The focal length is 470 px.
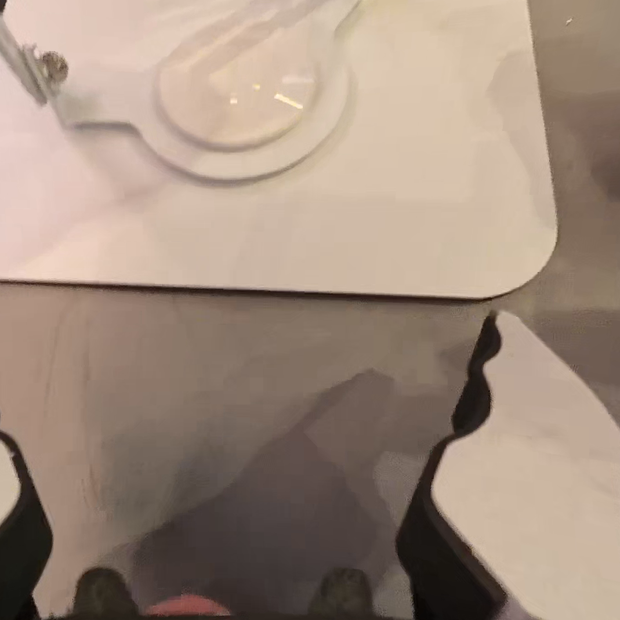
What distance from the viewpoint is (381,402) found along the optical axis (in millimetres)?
157

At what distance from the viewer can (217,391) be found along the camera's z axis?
153 mm

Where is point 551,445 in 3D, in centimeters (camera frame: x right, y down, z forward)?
(3.9, 2.3, 8.6)

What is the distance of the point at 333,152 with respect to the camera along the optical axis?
184 mm

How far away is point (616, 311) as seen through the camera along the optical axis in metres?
0.173

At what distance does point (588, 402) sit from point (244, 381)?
0.308 feet

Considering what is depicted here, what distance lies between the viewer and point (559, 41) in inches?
8.32

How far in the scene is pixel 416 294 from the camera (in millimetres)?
166

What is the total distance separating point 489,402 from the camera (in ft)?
0.308

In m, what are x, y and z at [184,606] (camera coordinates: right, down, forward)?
(-0.037, 0.085, 0.127)

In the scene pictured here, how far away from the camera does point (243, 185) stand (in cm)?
17.7

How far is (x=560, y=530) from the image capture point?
0.235 ft

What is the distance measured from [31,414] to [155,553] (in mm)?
63

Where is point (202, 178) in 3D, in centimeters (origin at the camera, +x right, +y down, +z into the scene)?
(-4.3, -5.0, 17.7)

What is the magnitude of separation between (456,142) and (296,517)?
0.145m
